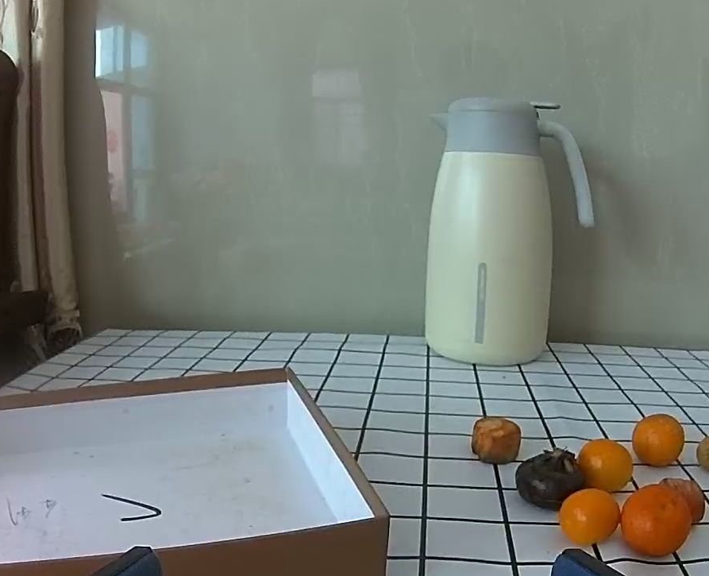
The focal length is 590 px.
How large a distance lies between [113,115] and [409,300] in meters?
0.479

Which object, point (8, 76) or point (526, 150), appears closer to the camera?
point (526, 150)

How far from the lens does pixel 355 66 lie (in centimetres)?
71.0

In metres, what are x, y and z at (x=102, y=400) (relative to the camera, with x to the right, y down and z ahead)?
(-0.182, 0.075, 0.395)

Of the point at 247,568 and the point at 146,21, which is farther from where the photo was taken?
the point at 146,21

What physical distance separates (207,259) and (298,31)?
0.321m

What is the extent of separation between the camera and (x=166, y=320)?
78.8cm

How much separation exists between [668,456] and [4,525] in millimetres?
439

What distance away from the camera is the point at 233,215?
2.482 ft

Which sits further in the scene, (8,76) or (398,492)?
(8,76)

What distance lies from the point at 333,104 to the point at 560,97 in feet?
0.913

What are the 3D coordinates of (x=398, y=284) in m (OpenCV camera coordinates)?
(0.055, -0.004, 0.740)

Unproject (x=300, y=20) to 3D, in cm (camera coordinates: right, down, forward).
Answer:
(-6.8, -34.9, 70.9)

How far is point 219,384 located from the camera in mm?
419

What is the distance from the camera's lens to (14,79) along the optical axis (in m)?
0.696

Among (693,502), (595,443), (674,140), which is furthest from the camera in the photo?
(674,140)

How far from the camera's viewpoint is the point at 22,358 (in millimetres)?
714

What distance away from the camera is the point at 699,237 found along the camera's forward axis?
2.230ft

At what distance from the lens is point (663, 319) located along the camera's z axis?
70.0cm

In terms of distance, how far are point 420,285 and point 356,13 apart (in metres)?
0.359

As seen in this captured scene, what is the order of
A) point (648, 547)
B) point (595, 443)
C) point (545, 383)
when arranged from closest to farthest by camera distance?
point (648, 547) < point (595, 443) < point (545, 383)

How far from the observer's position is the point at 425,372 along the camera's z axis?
1.895ft

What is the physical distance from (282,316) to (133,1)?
1.647ft
